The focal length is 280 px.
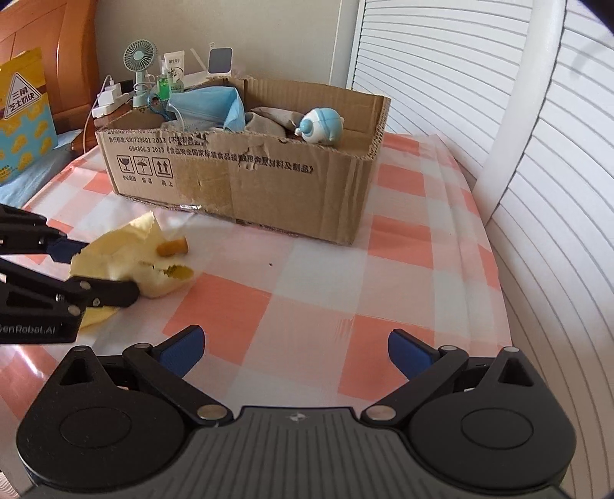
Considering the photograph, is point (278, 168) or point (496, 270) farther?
point (496, 270)

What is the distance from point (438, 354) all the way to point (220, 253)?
0.565ft

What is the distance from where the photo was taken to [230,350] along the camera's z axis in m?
0.163

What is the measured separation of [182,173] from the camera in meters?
0.214

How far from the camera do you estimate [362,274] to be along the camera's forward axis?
206 millimetres

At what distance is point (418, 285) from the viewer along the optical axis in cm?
20.2

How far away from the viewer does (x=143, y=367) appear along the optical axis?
0.228 ft

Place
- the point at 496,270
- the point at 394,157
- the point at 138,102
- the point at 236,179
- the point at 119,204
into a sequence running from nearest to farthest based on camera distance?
1. the point at 236,179
2. the point at 496,270
3. the point at 119,204
4. the point at 394,157
5. the point at 138,102

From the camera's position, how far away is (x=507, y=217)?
0.925 feet

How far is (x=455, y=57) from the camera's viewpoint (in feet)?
1.127

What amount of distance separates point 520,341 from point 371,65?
31.48 inches

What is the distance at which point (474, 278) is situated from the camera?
21.0cm

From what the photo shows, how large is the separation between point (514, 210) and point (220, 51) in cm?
76.0

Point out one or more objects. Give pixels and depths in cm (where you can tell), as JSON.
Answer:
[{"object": "yellow printed bag", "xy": [23, 115]}, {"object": "box", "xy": [269, 184], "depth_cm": 19.8}, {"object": "small fan", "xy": [140, 58], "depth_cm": 57.1}, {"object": "pink-and-white checked tablecloth", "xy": [307, 292], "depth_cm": 19.5}, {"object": "cloth", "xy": [127, 250], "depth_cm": 17.9}]

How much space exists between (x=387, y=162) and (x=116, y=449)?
37.1cm

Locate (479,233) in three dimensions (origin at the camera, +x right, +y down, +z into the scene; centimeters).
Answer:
(19.1, -3.2, 25.6)

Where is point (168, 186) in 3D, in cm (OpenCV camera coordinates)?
(-11.4, -6.8, 22.9)

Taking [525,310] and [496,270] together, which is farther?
[525,310]
